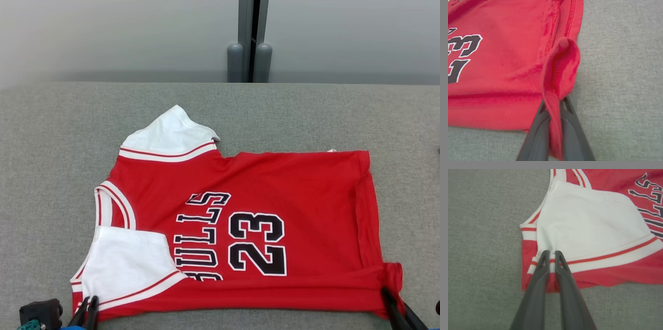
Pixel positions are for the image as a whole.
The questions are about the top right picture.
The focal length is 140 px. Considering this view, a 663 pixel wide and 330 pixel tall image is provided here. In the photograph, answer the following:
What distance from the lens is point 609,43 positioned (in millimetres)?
139

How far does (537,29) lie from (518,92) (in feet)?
0.285

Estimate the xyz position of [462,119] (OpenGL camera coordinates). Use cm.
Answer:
(-9.4, -3.9, -13.7)

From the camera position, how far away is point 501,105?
133 mm

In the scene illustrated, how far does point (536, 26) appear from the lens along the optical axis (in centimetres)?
17.5

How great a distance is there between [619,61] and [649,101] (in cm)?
4.4

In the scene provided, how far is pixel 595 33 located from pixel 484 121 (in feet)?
0.478

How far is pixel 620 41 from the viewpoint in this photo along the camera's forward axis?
13.8 cm

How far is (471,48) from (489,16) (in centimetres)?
6.0

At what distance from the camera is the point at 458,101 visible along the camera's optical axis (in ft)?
0.492

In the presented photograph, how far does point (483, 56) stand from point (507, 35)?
0.039m

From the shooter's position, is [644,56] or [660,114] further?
[644,56]

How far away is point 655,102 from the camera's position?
103 millimetres

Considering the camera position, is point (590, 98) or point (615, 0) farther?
point (615, 0)

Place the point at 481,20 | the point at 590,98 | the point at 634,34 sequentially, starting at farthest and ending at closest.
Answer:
the point at 481,20, the point at 634,34, the point at 590,98

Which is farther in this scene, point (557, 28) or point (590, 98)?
point (557, 28)

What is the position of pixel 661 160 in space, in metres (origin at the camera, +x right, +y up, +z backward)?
(0.070, -0.053, -0.085)

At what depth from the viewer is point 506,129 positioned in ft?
0.404

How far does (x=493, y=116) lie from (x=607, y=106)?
0.104 m

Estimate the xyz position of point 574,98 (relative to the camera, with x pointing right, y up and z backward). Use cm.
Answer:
(1.7, -1.6, -11.9)

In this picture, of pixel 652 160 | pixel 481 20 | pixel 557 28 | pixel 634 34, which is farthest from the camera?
pixel 481 20

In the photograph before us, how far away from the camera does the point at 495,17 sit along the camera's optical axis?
0.205m

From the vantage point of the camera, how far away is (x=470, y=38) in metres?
0.201
